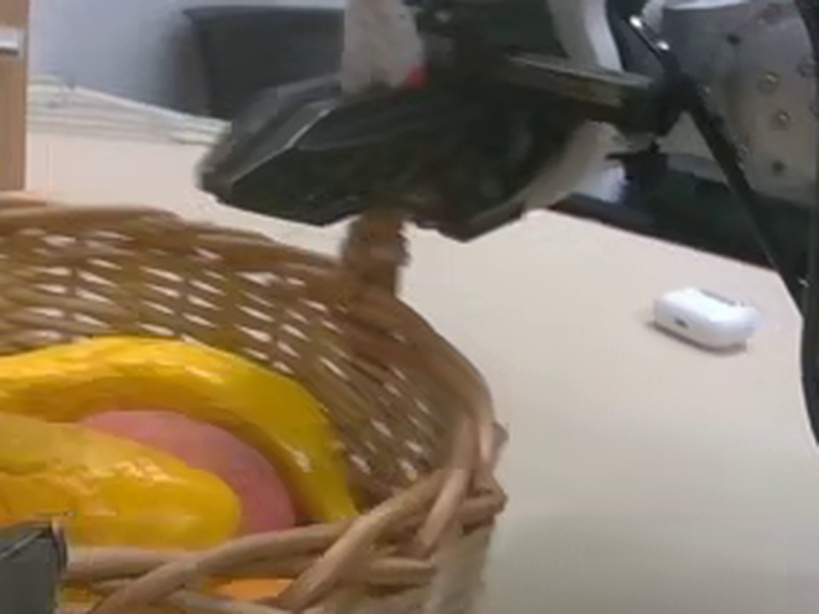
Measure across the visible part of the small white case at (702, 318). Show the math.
True size ≈ 5.7 cm
Opposite edges: (655, 303), (751, 335)
Apparent size = √((751 − 655)² + (335 − 303)²) = 101 px
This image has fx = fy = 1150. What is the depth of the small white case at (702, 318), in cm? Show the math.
Distance = focal length × true size ÷ apparent size = 1150 × 5.7 ÷ 101 = 64.9 cm
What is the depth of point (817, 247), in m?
0.329
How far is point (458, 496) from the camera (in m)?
0.228
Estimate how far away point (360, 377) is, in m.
0.325
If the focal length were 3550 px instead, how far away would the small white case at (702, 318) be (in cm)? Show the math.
Distance = focal length × true size ÷ apparent size = 3550 × 5.7 ÷ 101 = 200.3 cm
